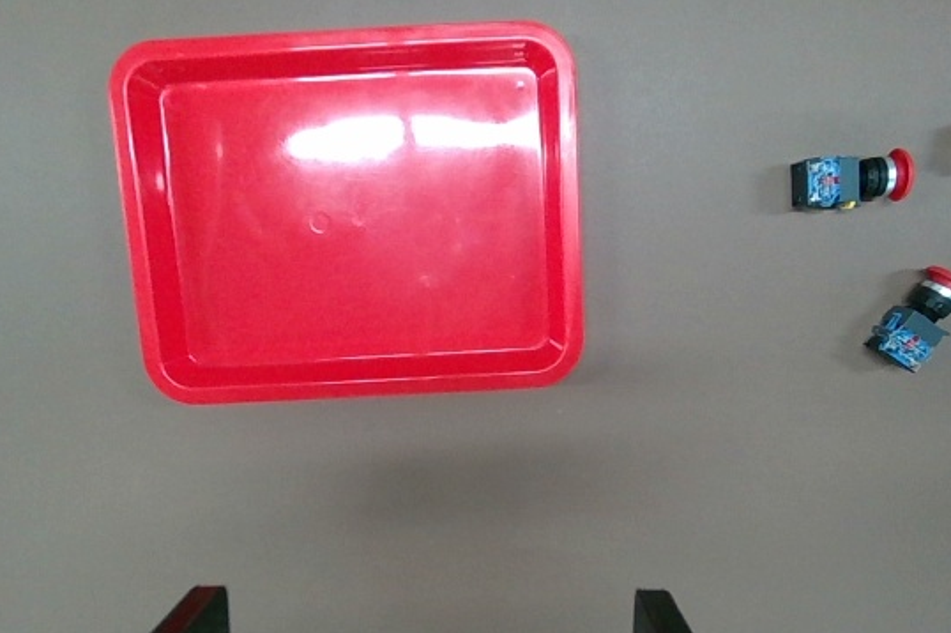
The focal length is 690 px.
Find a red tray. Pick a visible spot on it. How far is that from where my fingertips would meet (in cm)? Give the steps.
Where the fingertips would meet: pixel (434, 602), depth ≈ 16.4 cm
Red tray: pixel (350, 213), depth ≈ 52.2 cm
Forward = object depth − fingertip depth = 52.2 − 16.4 = 35.8 cm
Right of the fingertips ≈ -8.6 cm
Down from the fingertips ≈ -16.2 cm
Total distance = √(forward² + right² + down²) = √(35.8² + (-8.6)² + (-16.2)²) = 40.2 cm
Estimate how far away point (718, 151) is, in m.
0.520
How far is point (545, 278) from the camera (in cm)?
53.1
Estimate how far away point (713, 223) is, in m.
0.529
